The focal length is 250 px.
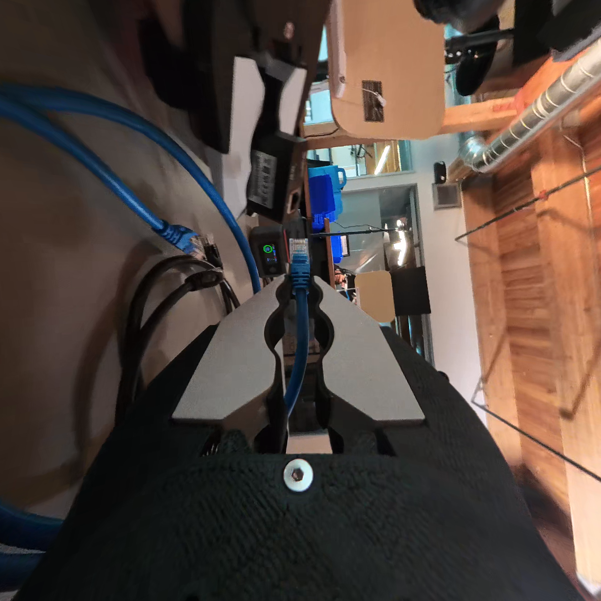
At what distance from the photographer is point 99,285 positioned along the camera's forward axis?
4.31 inches

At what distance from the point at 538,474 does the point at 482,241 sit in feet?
10.44

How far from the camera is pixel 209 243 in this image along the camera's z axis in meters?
0.21

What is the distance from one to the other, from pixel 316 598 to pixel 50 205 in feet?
0.44

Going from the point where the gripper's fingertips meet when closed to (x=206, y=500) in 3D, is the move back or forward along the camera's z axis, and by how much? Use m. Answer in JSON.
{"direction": "back", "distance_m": 0.106}

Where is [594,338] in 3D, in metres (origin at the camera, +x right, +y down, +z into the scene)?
(2.794, 0.359, 2.398)

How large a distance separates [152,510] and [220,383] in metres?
0.03

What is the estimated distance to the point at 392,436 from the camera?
61 mm

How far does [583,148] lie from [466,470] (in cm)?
390.8

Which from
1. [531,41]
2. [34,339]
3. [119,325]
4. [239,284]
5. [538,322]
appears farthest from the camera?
[538,322]

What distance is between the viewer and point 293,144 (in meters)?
0.14

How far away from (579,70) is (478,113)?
2.955ft

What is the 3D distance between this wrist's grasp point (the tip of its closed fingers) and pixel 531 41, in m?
0.90

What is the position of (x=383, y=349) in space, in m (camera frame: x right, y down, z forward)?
(0.028, 0.017, 0.085)

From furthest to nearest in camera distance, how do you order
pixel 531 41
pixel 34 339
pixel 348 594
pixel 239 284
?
pixel 531 41, pixel 239 284, pixel 34 339, pixel 348 594

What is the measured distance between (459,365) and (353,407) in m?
4.45

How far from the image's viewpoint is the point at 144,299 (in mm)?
126

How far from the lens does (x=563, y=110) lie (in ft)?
6.37

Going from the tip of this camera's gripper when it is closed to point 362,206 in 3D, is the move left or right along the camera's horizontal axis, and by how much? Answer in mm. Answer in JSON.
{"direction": "right", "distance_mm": 973}

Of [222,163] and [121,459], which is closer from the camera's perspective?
[121,459]

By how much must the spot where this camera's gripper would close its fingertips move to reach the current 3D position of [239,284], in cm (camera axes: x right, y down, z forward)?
(-7.5, -0.7, 15.6)

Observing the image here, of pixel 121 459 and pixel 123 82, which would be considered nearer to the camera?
pixel 121 459

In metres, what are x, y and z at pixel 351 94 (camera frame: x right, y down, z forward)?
(0.090, -0.367, 0.448)

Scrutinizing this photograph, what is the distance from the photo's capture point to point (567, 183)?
2.07 metres

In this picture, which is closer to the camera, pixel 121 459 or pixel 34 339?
pixel 121 459

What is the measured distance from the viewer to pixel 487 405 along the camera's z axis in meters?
3.62

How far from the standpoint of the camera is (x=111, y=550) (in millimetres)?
41
